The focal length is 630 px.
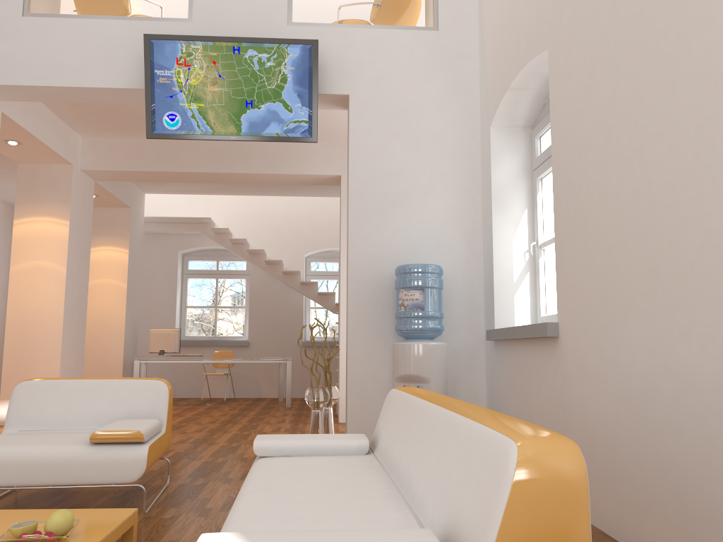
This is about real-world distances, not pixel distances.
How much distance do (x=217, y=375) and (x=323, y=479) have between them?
8.40m

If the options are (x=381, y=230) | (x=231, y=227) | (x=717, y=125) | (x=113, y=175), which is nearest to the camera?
(x=717, y=125)

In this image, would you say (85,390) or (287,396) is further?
(287,396)

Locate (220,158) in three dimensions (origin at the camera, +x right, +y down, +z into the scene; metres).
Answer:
(-1.72, -1.38, 7.67)

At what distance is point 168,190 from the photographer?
33.0ft

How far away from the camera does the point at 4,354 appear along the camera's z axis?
277 inches

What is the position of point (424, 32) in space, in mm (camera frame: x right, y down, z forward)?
(547, -2068, 5417)

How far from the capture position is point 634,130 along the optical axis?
2.67 metres

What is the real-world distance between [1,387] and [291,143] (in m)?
4.32

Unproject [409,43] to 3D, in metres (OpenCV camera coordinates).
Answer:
(0.42, -1.96, 5.40)

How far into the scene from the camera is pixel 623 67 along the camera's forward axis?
2.78m

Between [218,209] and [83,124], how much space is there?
448 cm

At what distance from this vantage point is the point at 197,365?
11186 mm

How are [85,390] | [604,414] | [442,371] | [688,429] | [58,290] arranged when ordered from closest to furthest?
[688,429]
[604,414]
[85,390]
[442,371]
[58,290]

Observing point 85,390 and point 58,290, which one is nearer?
point 85,390

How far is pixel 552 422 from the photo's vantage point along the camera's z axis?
3586 mm

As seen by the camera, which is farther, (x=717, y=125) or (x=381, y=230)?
(x=381, y=230)

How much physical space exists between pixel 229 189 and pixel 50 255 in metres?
3.35

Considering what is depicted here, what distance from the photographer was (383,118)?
17.4 ft

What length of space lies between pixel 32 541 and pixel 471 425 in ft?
5.18

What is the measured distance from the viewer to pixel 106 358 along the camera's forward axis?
9252 mm

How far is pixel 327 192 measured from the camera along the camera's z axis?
10.2 meters

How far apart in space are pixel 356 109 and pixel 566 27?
219cm
